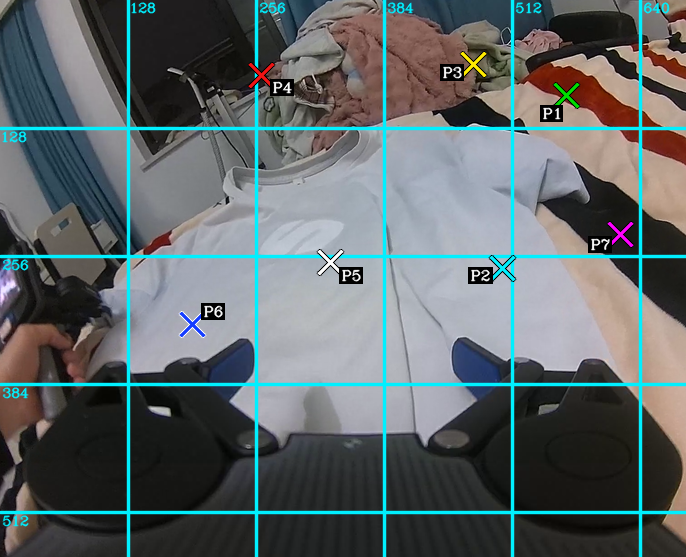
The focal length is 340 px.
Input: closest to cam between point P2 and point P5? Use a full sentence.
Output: Of point P2 and point P5, the shallower in depth is point P2.
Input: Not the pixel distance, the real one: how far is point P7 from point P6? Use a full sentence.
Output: As the crow flies, point P7 to point P6 is 427 mm.
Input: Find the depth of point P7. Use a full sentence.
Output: In this image, the depth of point P7 is roughly 209 mm.
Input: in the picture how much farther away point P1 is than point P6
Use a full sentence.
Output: How much farther point P1 is than point P6 from the camera: 52 mm.
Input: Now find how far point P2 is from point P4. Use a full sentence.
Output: The distance of point P4 from point P2 is about 1735 mm.
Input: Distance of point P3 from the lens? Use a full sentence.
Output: Seen from the camera, point P3 lies at a depth of 958 mm.
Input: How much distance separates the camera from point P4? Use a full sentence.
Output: Relative to the camera, point P4 sits at a depth of 1492 mm.
